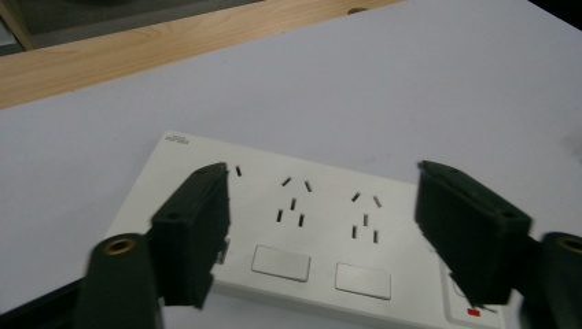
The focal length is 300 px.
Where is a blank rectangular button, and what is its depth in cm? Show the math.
Location: (279, 263)
Edge pixels: (253, 257), (307, 269)
Size in the image = sqrt((307 - 253)**2 + (269 - 257)**2) = 55 px
Actual size ~ 2.9 cm
Distance = focal length * actual size / size in the image = 300 * 2.9 / 55 = 15.8 cm
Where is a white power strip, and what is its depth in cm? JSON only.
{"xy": [330, 257], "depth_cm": 16.2}
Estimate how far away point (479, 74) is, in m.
0.322
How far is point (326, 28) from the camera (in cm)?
33.3
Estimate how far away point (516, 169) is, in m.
0.250
